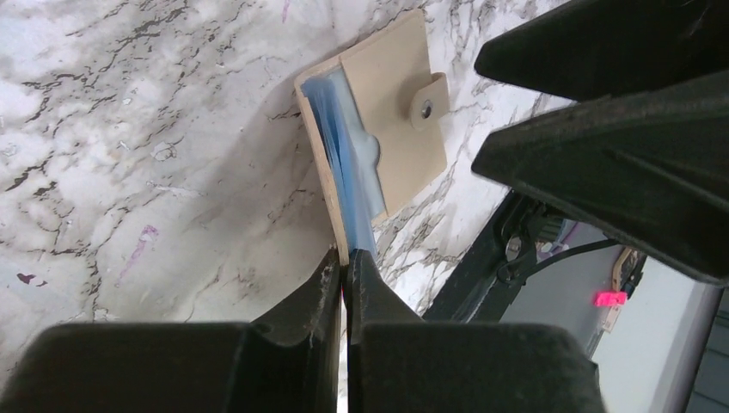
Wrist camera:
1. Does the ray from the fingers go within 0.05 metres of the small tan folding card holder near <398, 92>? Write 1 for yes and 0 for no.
1
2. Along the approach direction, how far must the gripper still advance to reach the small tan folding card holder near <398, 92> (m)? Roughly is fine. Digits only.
0.10
